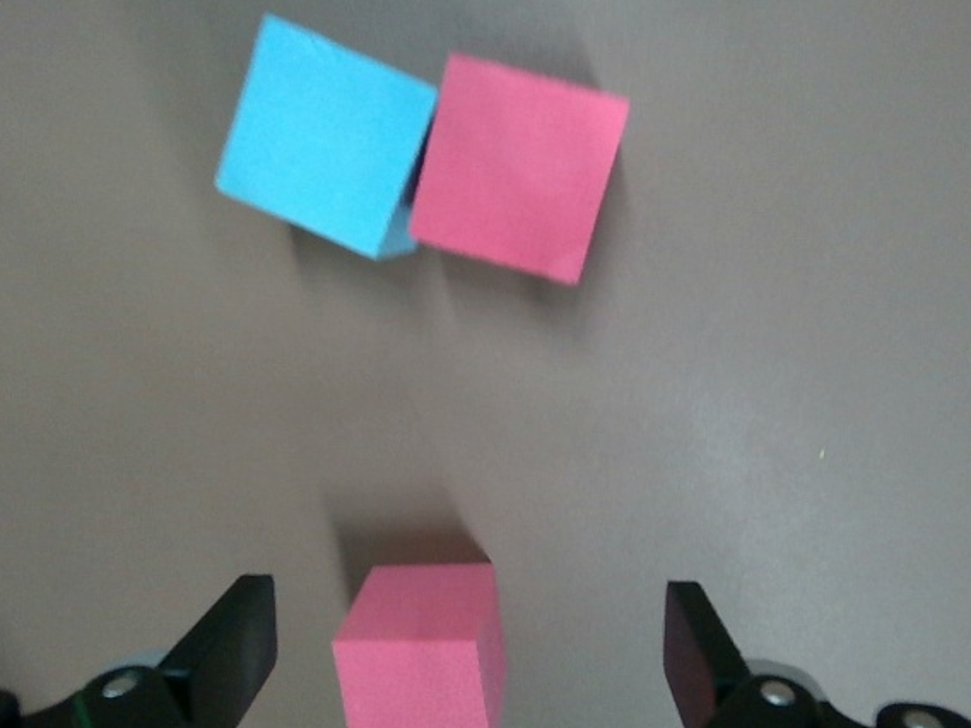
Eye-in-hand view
Q: The pink cube located at (520, 142), left or right of the fingertips, and how much?
A: right by 1.3 centimeters
Q: As seen by the hand camera, should the hand move up or down to line up on the pink cube located at (520, 142)?
A: down
B: up
A: B
Q: What's the distance from my viewpoint to the pink cube located at (520, 142)?
A: 11.1 centimeters
B: 21.0 centimeters
A: B
